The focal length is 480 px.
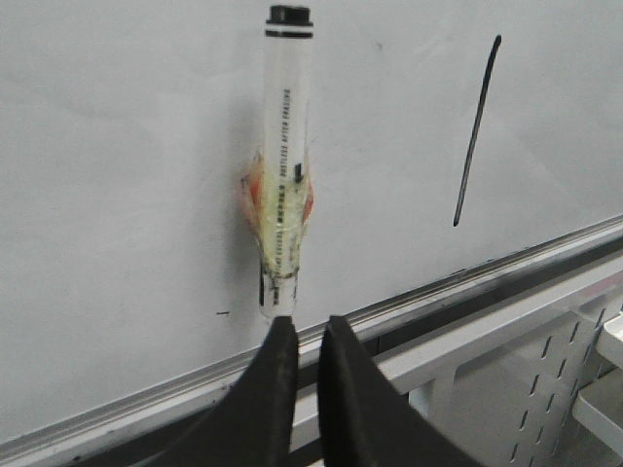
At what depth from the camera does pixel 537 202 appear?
0.995 feet

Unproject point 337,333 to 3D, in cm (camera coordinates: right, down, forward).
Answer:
(0.5, 2.5, 10.1)

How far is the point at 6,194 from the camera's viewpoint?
142 mm

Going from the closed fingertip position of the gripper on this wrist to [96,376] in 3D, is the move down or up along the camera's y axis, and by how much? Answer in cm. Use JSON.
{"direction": "down", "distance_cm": 2.8}

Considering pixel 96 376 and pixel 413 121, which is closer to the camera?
pixel 96 376

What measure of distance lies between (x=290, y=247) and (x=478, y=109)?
126 millimetres

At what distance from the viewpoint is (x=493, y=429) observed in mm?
414

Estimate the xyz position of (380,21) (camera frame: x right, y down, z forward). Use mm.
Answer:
(26, -75, 188)

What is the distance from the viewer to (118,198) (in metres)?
0.159

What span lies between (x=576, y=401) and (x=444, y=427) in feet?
0.689

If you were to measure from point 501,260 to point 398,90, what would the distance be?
0.154 metres

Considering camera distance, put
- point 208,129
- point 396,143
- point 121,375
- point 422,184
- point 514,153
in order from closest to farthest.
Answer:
1. point 208,129
2. point 121,375
3. point 396,143
4. point 422,184
5. point 514,153

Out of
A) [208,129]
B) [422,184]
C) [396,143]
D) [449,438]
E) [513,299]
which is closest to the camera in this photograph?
[208,129]

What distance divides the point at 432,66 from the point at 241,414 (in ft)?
0.588

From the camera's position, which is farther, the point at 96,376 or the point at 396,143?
the point at 396,143

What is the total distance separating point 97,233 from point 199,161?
0.041 meters

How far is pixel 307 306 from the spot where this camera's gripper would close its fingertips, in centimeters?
11.2

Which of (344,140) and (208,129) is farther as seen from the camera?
(344,140)

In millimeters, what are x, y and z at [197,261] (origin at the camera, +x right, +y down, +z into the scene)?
(-44, 18, 184)

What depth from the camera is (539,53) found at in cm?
24.7

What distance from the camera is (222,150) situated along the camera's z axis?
0.172 metres

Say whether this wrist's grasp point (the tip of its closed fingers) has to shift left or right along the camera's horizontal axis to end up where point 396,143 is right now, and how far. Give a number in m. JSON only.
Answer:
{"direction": "right", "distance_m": 0.039}

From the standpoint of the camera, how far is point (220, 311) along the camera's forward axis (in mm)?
200

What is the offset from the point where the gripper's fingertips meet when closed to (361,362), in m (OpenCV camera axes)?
(0.010, -0.005, -0.026)

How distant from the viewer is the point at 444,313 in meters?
0.296

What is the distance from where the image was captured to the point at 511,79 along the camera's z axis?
24.3 cm

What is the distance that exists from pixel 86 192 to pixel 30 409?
3.31 inches
